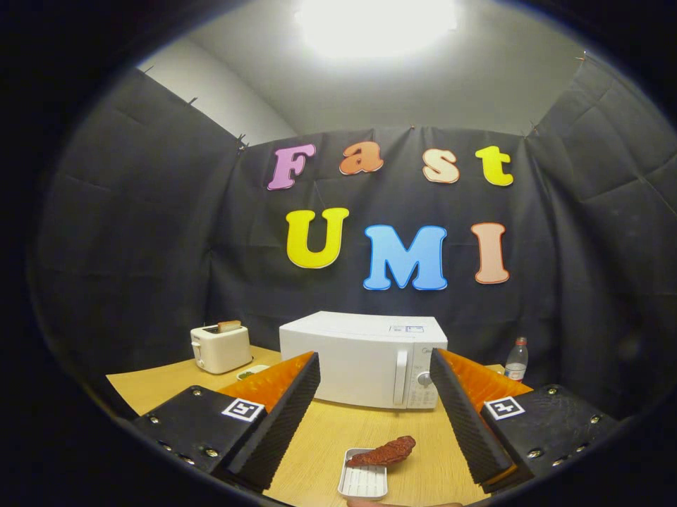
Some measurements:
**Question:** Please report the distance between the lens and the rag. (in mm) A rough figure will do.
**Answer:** No rag in this image

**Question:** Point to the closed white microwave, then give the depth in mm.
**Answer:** (x=364, y=360), 459 millimeters

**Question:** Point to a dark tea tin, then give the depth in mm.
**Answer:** Can't see any dark tea tin

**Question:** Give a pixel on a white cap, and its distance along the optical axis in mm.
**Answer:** Not in frame

